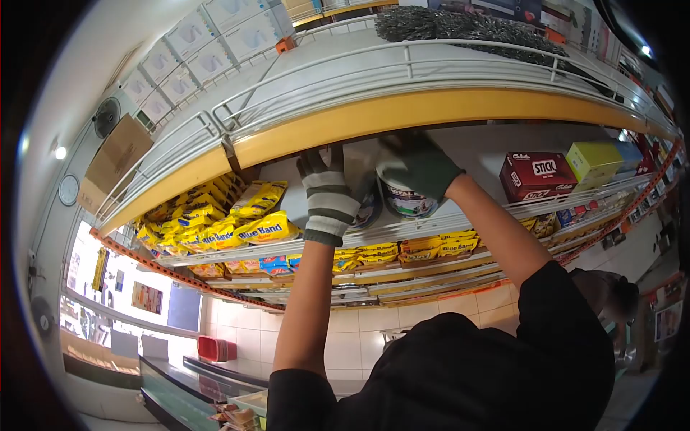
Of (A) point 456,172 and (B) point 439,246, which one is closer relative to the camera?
(A) point 456,172

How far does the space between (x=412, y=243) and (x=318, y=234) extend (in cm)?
43.3

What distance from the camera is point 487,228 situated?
1.145 feet

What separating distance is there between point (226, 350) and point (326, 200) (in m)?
2.585

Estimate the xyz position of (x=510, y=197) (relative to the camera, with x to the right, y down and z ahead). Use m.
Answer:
(0.407, -0.061, 0.476)

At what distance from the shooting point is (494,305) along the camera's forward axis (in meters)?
1.714

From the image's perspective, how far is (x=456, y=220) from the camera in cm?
51.0

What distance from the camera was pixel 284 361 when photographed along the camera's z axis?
29.0cm

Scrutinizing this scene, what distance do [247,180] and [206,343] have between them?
2.321 m

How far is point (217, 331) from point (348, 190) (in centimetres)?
301.7

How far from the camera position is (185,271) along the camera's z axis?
0.926 meters

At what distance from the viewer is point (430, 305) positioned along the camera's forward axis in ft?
6.360

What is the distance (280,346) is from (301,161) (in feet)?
1.103

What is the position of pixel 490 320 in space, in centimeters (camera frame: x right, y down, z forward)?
(127.5, 94.8, 166.3)

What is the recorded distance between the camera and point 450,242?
68.5 centimetres

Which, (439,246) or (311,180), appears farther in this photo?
(439,246)

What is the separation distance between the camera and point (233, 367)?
1.836 metres

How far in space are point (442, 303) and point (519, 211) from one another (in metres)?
1.739

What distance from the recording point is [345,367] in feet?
5.364

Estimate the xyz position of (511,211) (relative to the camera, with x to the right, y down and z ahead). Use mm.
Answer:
(417, -24, 485)
